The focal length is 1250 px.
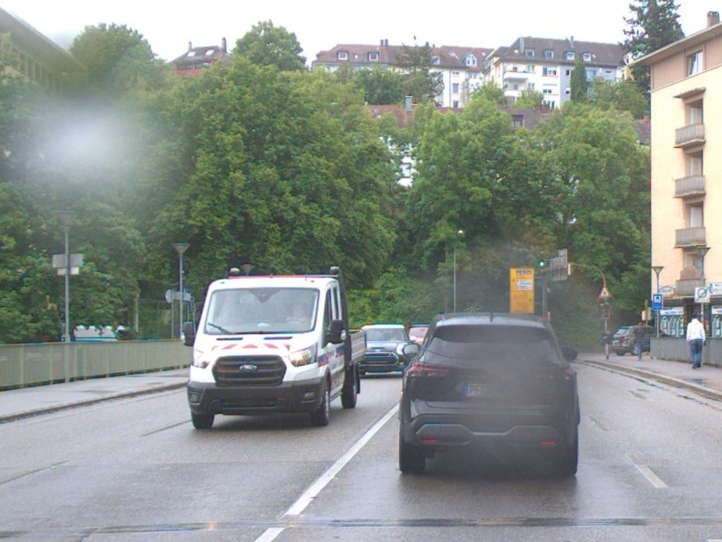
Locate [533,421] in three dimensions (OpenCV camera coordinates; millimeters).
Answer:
(1609, 1343, 11632)

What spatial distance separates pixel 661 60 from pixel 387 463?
67183 millimetres

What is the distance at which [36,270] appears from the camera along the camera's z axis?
53.2 m

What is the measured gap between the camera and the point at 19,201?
54.7 meters

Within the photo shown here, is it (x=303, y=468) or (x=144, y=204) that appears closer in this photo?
(x=303, y=468)

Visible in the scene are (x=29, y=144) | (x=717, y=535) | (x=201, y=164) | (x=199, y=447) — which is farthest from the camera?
(x=201, y=164)

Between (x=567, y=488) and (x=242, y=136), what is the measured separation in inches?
2231

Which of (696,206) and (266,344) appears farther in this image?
(696,206)

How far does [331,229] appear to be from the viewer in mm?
67632

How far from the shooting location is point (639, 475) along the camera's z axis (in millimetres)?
12435

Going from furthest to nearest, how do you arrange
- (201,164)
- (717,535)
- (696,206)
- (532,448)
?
(696,206) > (201,164) > (532,448) > (717,535)

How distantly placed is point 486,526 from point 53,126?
50602 mm

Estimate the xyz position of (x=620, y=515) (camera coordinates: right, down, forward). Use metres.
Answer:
(2.10, 1.89, 9.96)

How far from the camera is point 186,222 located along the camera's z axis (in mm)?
66163

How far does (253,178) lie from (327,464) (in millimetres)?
54893

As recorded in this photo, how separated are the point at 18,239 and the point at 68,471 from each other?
50.1 meters

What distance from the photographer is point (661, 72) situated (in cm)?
7670

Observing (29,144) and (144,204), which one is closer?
(29,144)

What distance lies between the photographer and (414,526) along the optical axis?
9503mm

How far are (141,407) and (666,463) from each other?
13337 millimetres

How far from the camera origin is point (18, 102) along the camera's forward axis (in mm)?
58945

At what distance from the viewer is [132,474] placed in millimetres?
13149

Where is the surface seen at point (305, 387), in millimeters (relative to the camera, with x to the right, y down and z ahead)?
(-792, 1614, 18392)
